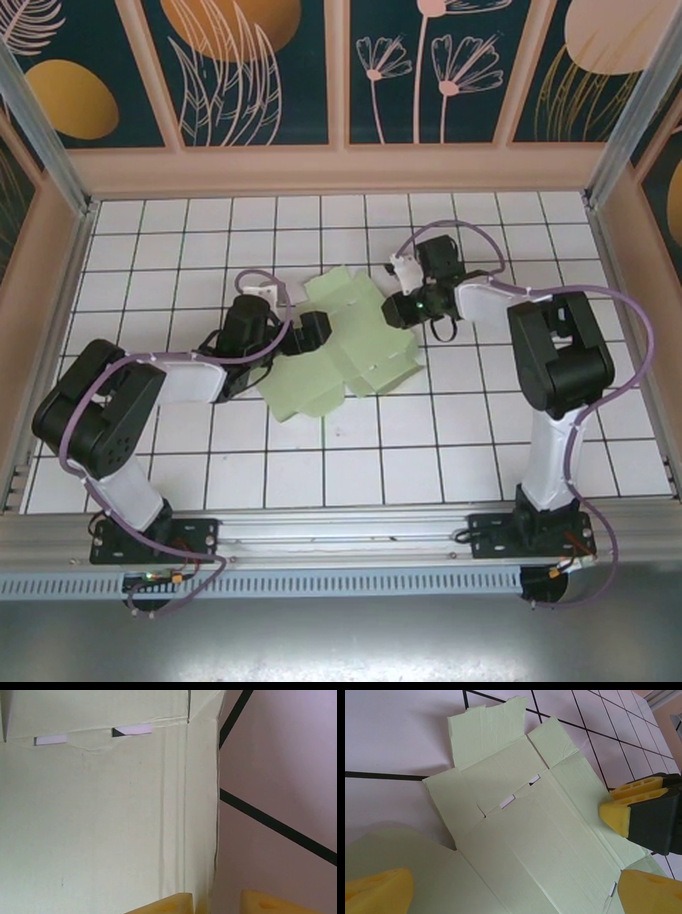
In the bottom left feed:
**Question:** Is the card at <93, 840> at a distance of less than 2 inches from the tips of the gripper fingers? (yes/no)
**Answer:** No

